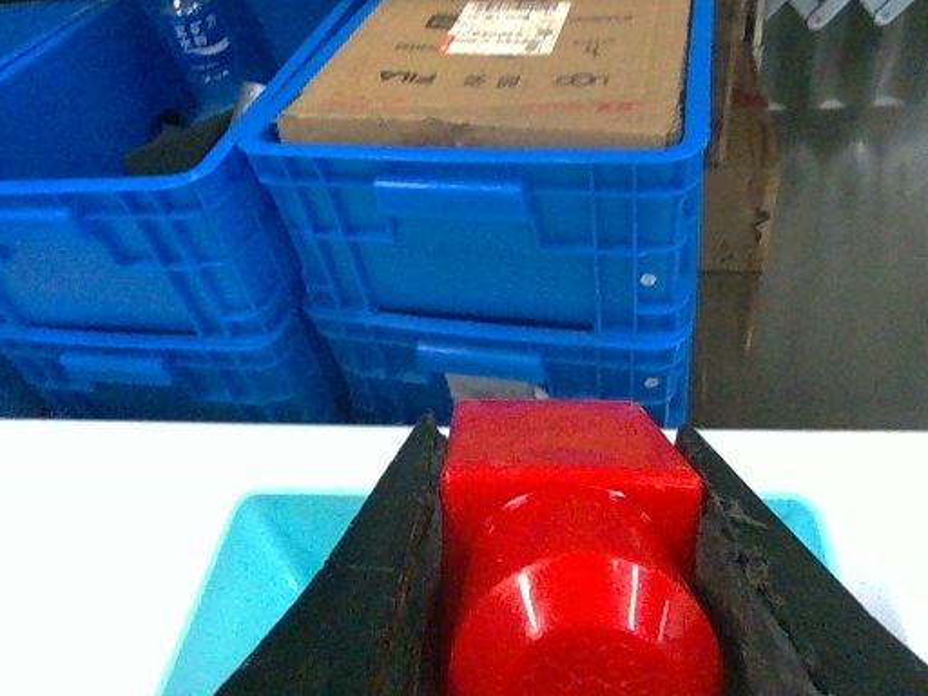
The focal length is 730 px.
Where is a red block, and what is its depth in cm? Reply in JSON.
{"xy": [570, 497], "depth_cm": 8.3}
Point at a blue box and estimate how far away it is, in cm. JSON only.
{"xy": [106, 377], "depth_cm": 62.8}
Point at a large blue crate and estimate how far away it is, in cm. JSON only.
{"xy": [560, 238], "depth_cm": 49.6}
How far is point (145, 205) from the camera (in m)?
0.50
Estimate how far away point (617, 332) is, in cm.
53.8
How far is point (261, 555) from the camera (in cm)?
41.8
